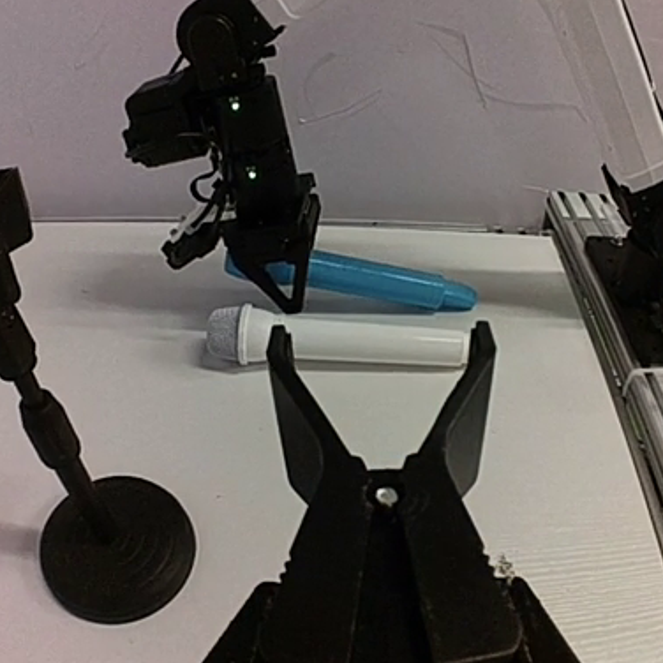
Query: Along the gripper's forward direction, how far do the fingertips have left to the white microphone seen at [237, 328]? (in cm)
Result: 35.9
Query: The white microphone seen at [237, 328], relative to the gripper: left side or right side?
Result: left
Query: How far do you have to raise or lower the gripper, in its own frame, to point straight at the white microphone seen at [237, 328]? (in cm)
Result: 13.7 down
